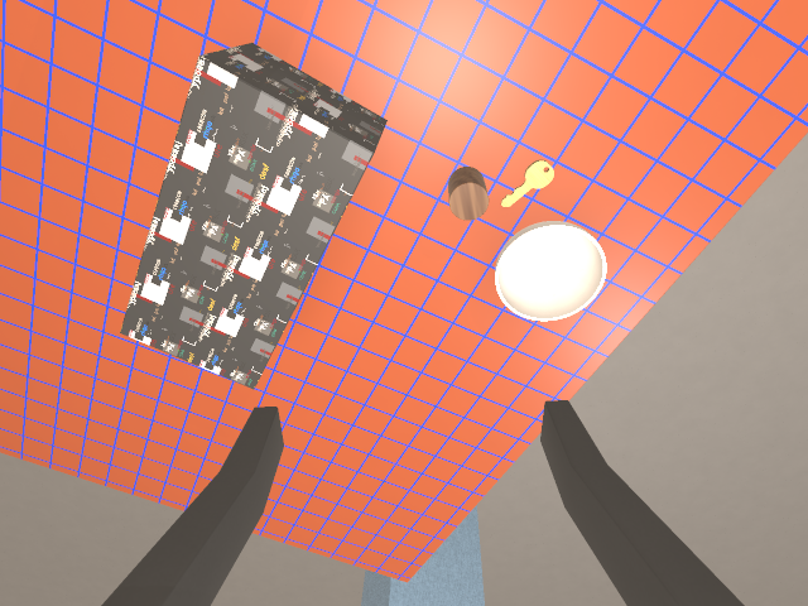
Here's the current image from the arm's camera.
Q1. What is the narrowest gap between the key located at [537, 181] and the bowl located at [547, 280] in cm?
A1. 2

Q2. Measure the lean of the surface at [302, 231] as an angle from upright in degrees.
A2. 90

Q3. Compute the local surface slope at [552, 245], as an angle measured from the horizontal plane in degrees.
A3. 0

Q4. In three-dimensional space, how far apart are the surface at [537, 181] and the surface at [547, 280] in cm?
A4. 8

